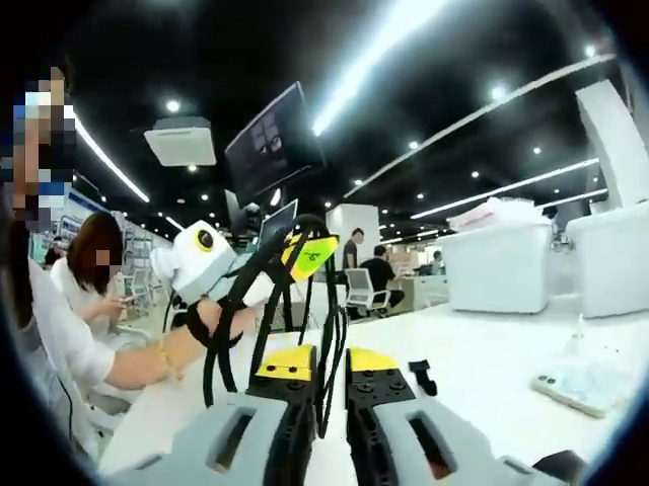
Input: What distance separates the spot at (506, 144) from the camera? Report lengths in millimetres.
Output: ~2568 millimetres
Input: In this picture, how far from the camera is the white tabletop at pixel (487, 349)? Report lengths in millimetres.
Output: ~304 millimetres
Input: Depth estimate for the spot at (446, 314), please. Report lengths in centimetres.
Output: ~66.1 centimetres
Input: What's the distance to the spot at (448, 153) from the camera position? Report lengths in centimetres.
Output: ~324.4 centimetres
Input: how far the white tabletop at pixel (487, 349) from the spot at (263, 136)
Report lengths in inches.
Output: ~40.0 inches
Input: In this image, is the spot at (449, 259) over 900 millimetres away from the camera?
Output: no
